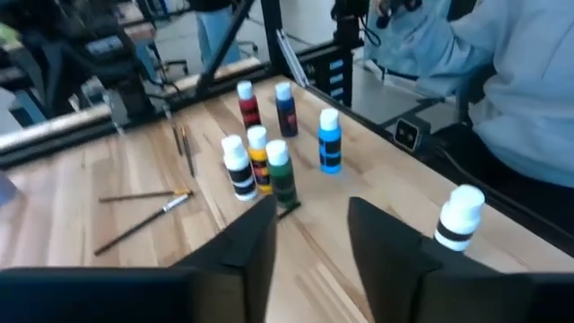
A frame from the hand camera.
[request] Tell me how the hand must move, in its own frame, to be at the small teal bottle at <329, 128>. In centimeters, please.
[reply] Right 4.6 cm, down 3.8 cm, forward 30.8 cm
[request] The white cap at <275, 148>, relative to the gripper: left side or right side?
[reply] Left
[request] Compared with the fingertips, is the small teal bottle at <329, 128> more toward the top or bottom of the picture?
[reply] Top
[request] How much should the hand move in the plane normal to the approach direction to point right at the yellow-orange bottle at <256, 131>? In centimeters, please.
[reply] Left 5.6 cm, down 3.8 cm
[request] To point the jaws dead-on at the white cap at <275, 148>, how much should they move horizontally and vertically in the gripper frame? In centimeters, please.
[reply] Left 2.8 cm, down 5.0 cm
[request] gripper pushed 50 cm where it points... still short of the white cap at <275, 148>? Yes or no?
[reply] No
